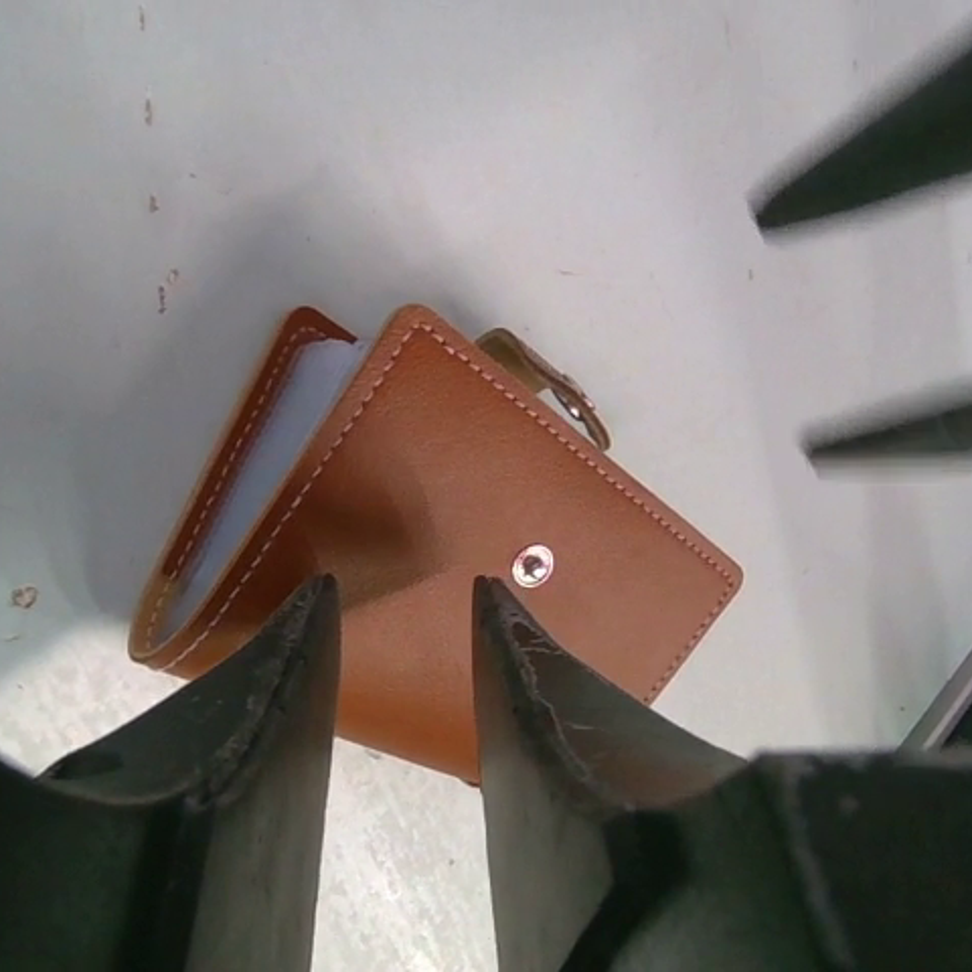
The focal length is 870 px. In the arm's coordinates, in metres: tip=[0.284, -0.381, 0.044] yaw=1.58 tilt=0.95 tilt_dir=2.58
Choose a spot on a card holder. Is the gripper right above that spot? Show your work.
Card holder: at (403, 476)
Spot straight below the gripper: (379, 585)
Gap right in the image ≈ 0.003 m
Gap up in the image ≈ 0.019 m
Image right, in the arm's axes = (cos(yaw), sin(yaw)) = (cos(1.58), sin(1.58)) = (-0.009, 1.000)
Image up, in the arm's axes = (-sin(yaw), cos(yaw)) = (-1.000, -0.009)
Move = gap right · image right + gap up · image up = 0.003 · (-0.009, 1.000) + 0.019 · (-1.000, -0.009) = (-0.019, 0.003) m
New position = tip + move = (0.284, -0.381) + (-0.019, 0.003) = (0.265, -0.378) m
Length of the move = √((-0.019)² + 0.003²) = 0.019 m
Lined up (within 0.02 m)? 0.019 < 0.02, so yes
